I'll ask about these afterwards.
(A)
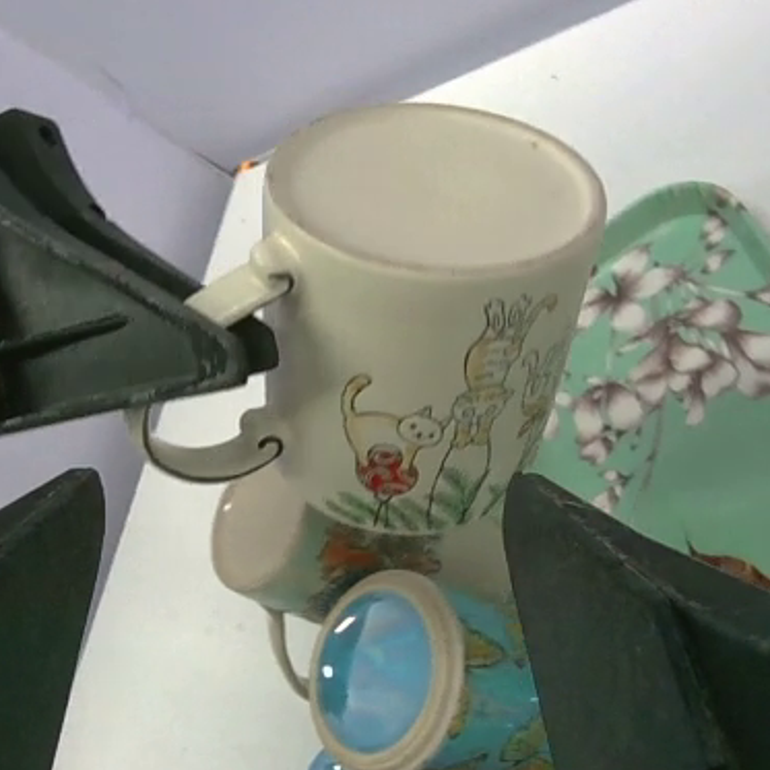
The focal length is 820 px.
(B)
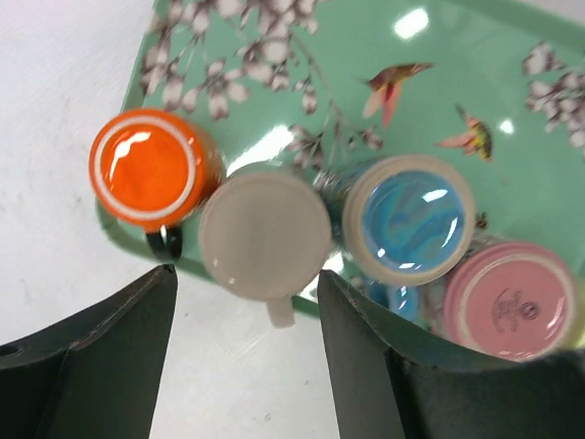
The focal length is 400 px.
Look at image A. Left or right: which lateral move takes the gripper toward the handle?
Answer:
left
